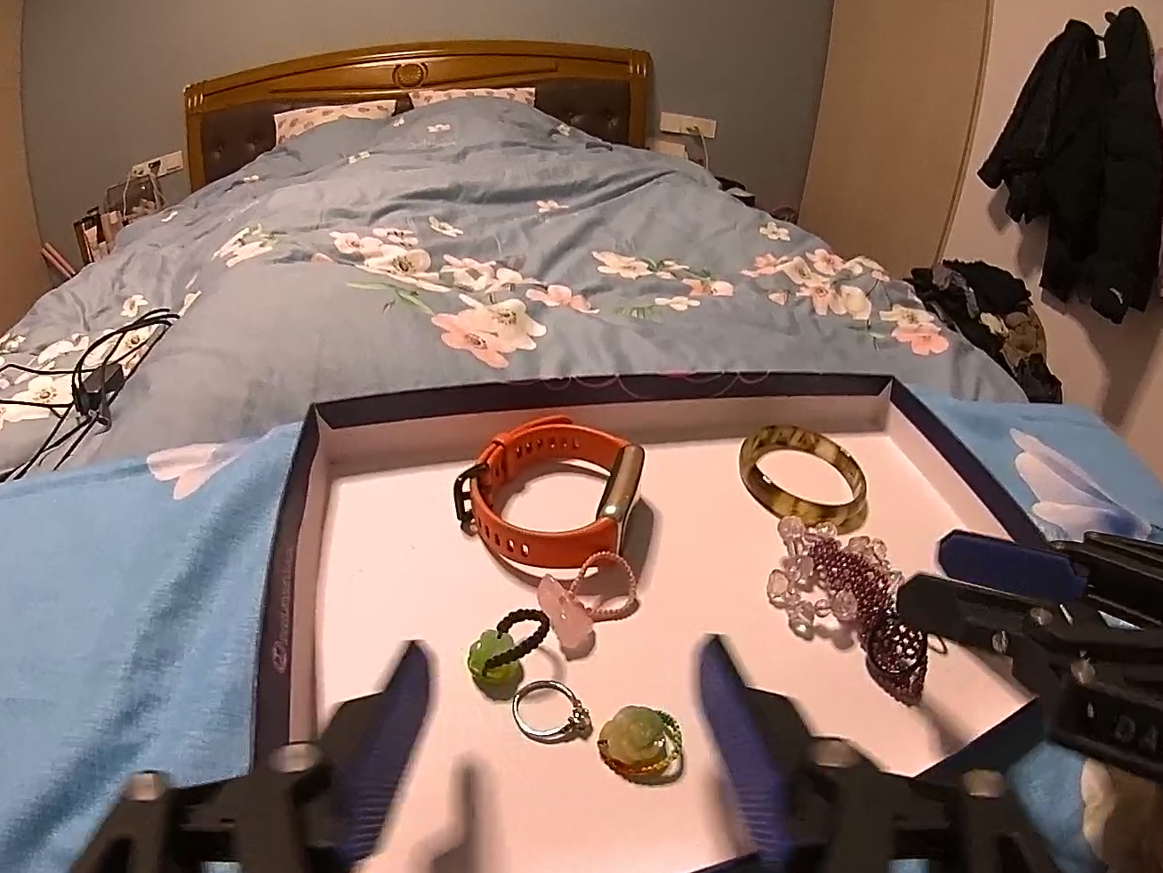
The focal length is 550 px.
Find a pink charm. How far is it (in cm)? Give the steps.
Location: (569, 619)
Endpoints: (544, 575), (583, 644)
Size in the image = √((583 - 544)² + (644 - 575)²) = 79 px
True size ≈ 2.5 cm
Depth = focal length · true size / size in the image = 550 · 2.5 / 79 = 17.4 cm
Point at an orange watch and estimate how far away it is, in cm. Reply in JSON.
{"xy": [549, 439], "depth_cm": 22.0}
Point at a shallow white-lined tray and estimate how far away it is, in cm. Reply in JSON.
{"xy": [501, 824], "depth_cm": 12.5}
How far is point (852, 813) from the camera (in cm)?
5.9
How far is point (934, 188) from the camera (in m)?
1.376
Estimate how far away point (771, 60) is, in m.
1.630
